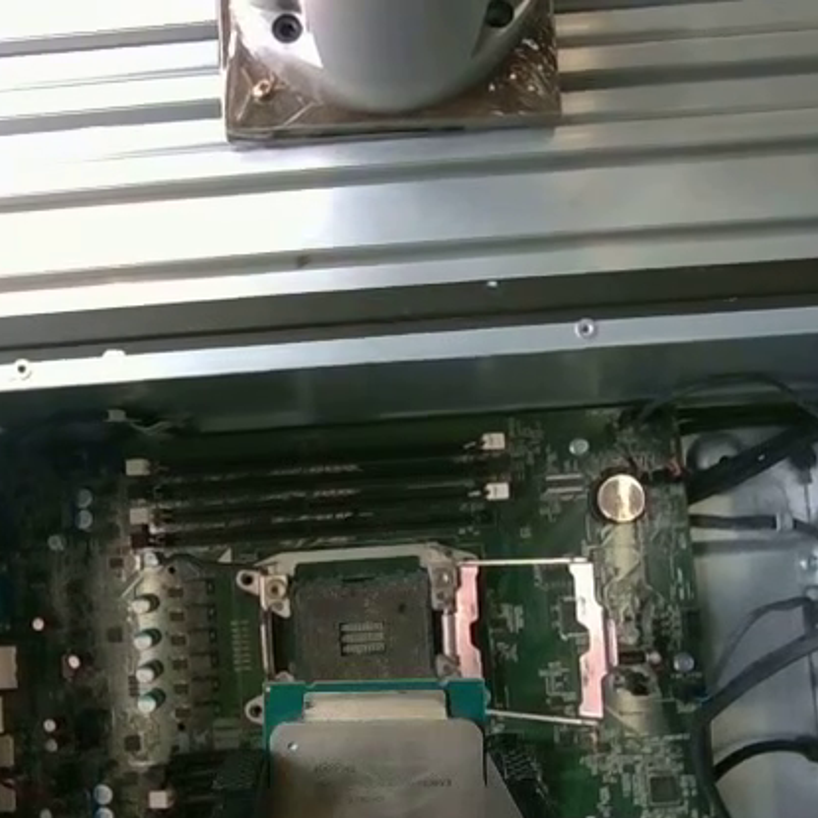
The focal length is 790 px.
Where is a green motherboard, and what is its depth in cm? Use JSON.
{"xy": [97, 592], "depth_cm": 33.5}
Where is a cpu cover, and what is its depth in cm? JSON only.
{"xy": [531, 641], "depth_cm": 33.0}
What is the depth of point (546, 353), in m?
0.20
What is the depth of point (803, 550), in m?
0.34
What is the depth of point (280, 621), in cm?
33.1
